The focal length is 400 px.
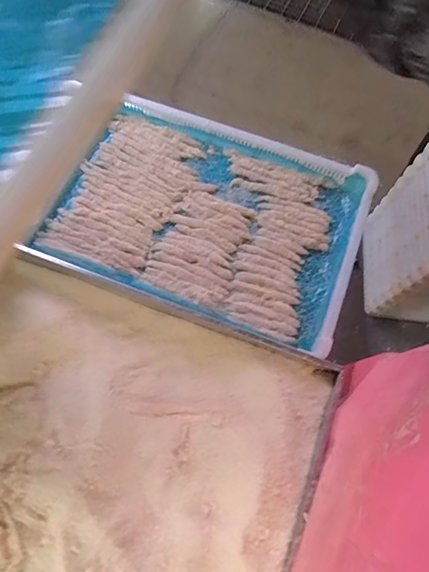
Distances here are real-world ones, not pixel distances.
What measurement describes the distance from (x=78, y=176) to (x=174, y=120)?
0.218 m

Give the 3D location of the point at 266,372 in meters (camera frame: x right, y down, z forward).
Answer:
(0.081, 0.133, 0.618)

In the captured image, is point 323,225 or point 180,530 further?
point 323,225

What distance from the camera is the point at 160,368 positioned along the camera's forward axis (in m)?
0.660

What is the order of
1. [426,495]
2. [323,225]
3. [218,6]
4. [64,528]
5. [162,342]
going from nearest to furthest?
1. [426,495]
2. [64,528]
3. [162,342]
4. [323,225]
5. [218,6]

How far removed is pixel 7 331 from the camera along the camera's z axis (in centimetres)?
64.4

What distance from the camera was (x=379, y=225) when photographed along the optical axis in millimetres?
1273

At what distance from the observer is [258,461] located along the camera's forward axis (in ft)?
1.876

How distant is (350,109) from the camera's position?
1.780 m

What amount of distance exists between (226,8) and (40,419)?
6.413ft

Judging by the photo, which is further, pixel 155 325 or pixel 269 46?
pixel 269 46

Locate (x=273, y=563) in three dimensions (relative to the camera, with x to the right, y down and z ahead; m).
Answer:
(0.076, 0.360, 0.519)

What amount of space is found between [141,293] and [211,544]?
1.228 ft

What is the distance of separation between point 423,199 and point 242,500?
879mm

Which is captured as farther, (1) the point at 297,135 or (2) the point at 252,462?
(1) the point at 297,135

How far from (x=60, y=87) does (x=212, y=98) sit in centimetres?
196.9

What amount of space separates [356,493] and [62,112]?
0.343 m

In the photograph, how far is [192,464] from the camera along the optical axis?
1.954ft

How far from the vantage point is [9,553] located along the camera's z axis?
0.547 meters

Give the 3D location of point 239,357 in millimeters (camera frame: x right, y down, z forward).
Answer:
(41, 115, 642)

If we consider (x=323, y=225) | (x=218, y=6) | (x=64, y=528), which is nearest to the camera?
(x=64, y=528)

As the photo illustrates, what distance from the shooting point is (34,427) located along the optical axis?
60.4 centimetres

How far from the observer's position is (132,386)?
64.3 centimetres
